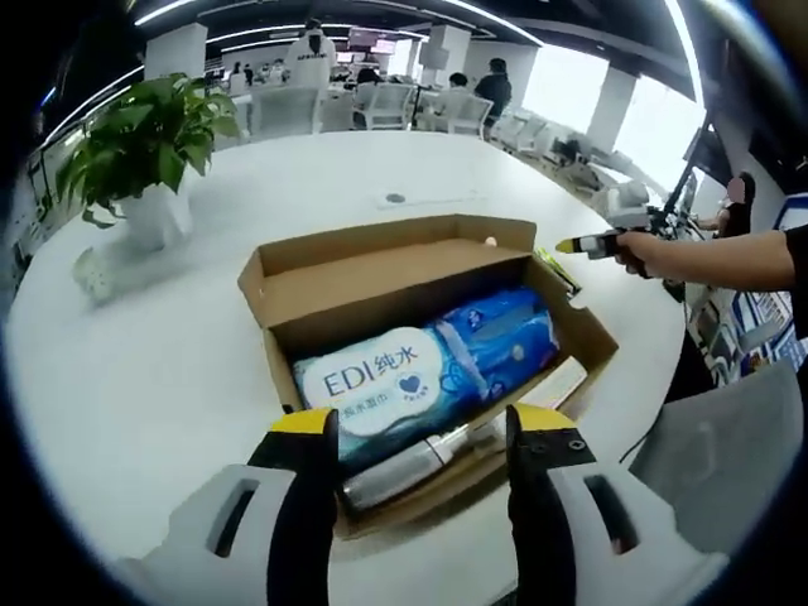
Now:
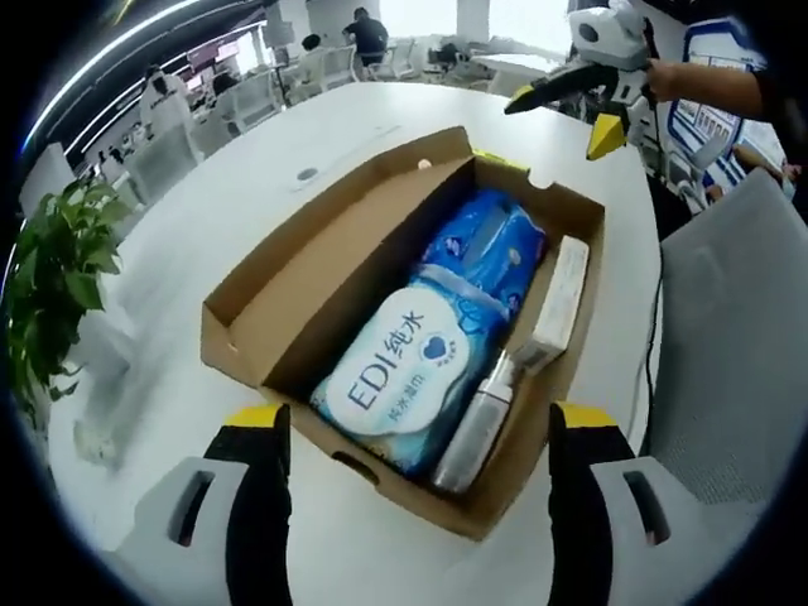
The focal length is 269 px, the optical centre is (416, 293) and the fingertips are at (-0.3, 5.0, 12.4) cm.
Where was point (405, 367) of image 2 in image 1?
[380, 384]
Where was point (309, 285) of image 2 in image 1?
[347, 285]
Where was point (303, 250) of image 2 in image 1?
[360, 256]
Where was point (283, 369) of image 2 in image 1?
[289, 328]
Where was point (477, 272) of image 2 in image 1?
[480, 348]
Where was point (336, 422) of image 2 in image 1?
[302, 390]
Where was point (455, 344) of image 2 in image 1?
[427, 389]
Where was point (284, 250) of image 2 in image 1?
[347, 247]
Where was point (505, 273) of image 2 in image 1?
[502, 361]
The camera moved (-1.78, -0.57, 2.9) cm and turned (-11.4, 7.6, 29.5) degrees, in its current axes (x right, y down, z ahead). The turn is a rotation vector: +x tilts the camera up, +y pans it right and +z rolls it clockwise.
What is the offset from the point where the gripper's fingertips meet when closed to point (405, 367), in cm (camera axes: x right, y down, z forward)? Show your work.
Match in image 1: (380, 384)
Lens distortion: small
Corrected for the turn = (380, 384) rotated by (11.4, -7.6, -29.5) degrees = (382, 345)
Shift in x = 382 − 405 = -23 px
Pixels from centre = 382 − 416 = -34 px
Depth = (focal length × move right − pixels from centre × move ahead) / shift = (269 × (-1.78) − (-34) × 2.9) / (-23) = (-478.82 − (-98.6)) / (-23) = -380.22 / (-23) = 16.5 cm
Right of the camera ≈ -0.7 cm
Down from the camera ≈ 4.7 cm
From the fingertips = (right, down, depth) − fingertips = (-0.7, 4.7, 16.5) − (-0.3, 5.0, 12.4) = (-0.4, -0.3, 4.1) cm
Is that point where the fingertips would close? no
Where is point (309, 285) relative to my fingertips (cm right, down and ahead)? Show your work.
Match in image 1: (347, 285)
Lens distortion: too large to triangulate
Depth by eye ≈ 19.9 cm
Right of the camera ≈ -8.3 cm
Down from the camera ≈ -0.6 cm
From the fingertips = (right, down, depth) − fingertips = (-8.3, -0.6, 19.9) − (-0.3, 5.0, 12.4) = (-8.0, -5.6, 7.5) cm
Is that point where the fingertips would close? no
